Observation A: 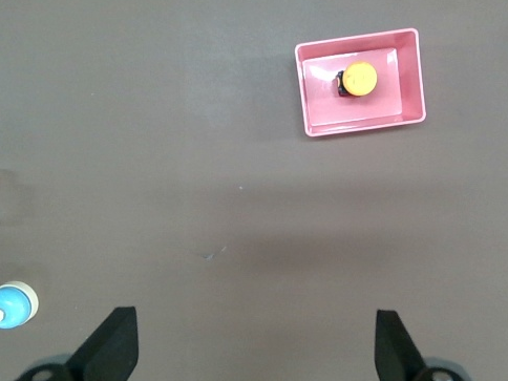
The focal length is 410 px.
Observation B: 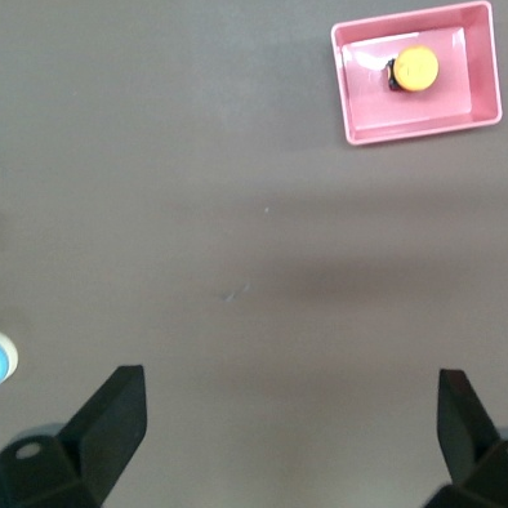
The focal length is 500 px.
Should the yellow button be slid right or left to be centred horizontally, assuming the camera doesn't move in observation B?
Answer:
left
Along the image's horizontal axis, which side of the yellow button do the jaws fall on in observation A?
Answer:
left
